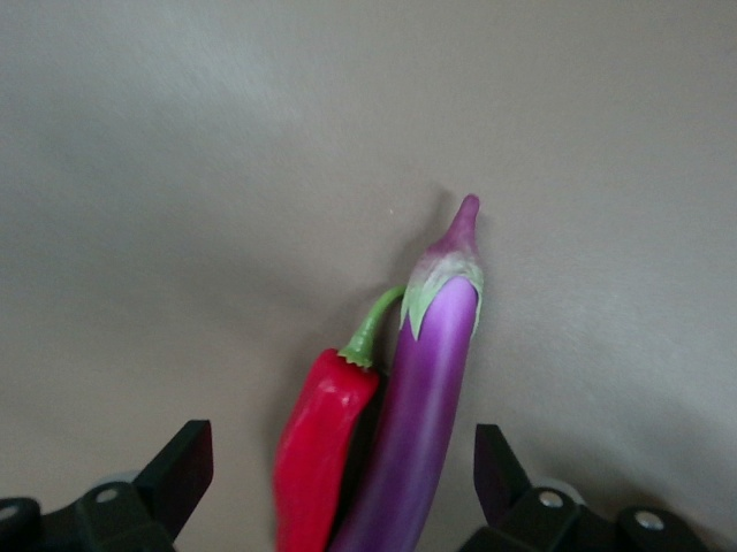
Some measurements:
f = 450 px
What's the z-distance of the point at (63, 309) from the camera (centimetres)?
24.8
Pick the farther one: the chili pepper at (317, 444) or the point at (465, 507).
point at (465, 507)
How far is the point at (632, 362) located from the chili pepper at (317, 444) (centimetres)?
17.1
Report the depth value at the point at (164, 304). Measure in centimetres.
24.5
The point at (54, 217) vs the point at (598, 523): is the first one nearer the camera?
nope
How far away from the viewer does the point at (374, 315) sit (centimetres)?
22.0
